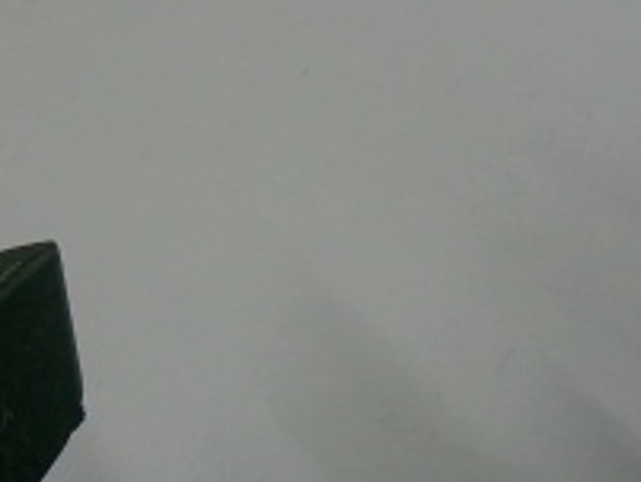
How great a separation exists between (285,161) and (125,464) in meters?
0.083

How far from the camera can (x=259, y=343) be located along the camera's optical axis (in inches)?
5.96

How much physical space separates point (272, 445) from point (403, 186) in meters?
0.069

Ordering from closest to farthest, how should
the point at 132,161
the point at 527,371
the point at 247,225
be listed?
the point at 527,371
the point at 247,225
the point at 132,161

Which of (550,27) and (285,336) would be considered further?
(550,27)

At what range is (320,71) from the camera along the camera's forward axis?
0.199 metres

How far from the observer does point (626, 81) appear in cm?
17.5

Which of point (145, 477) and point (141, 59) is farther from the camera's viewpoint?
point (141, 59)

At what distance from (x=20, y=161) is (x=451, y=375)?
0.136 meters

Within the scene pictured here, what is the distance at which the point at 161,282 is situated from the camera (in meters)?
0.167

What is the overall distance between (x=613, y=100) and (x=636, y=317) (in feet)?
0.205

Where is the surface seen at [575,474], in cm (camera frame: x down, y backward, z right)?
(4.3, -12.2, 4.7)

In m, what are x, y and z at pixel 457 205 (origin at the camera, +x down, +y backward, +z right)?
(-0.008, -0.163, 0.033)

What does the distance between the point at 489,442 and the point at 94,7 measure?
0.629 ft

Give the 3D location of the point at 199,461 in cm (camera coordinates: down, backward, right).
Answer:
(4.4, -13.9, -2.4)

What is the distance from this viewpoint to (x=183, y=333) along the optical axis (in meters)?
0.157

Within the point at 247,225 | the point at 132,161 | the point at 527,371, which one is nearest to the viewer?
the point at 527,371

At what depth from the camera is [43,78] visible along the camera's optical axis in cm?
22.2

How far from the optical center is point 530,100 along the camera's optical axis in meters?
0.177

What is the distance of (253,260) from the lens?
0.541 ft

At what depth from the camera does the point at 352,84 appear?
0.194m

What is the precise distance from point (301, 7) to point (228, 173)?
0.068 m

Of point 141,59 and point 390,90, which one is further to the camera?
point 141,59
